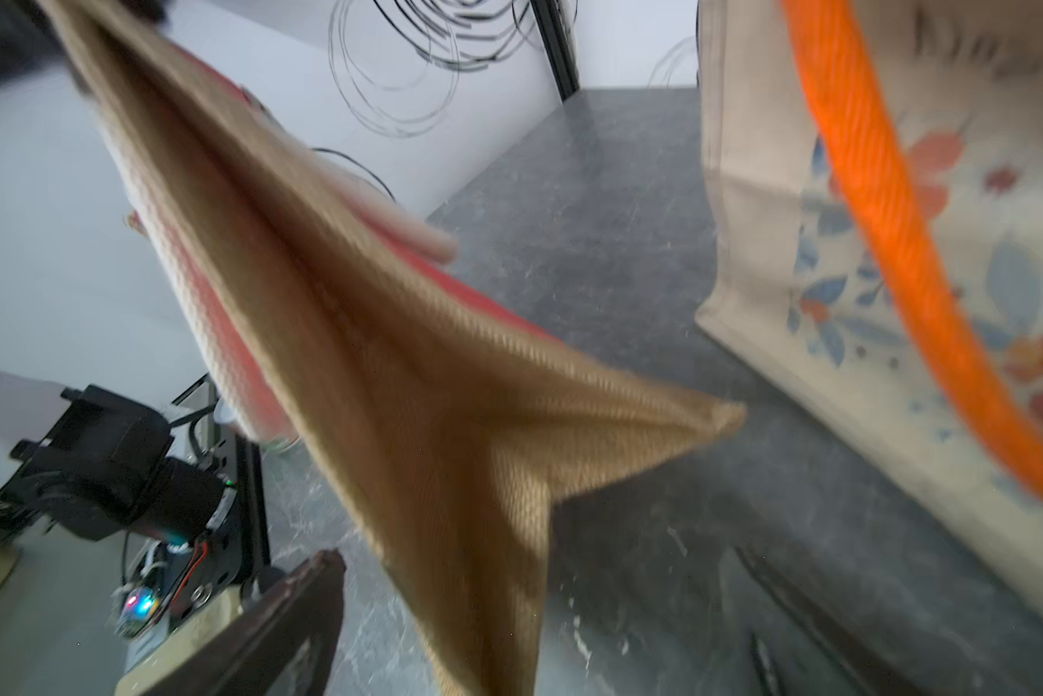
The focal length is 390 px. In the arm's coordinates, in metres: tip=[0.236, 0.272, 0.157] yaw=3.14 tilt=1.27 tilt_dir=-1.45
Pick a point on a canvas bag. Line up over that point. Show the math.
Canvas bag: at (988, 77)
Going straight down, the gripper lands at: (646, 667)
Offset right in the image ≈ 0.152 m
Offset up in the image ≈ 0.105 m
Image right, in the arm's axes = (cos(yaw), sin(yaw)) = (cos(3.14), sin(3.14)) = (-1.000, 0.002)
Image up, in the arm's axes = (-sin(yaw), cos(yaw)) = (-0.002, -1.000)
Move = offset right * image right + offset up * image up = 0.152 * (-1.000, 0.002) + 0.105 * (-0.002, -1.000) = (-0.152, -0.105) m
Goal = tip + move = (0.236, 0.272) + (-0.152, -0.105) = (0.084, 0.167) m
Length of the move = sqrt((-0.152)^2 + (-0.105)^2) = 0.185 m
Lined up before moving (within 0.02 m)? 0.185 >= 0.02, so no
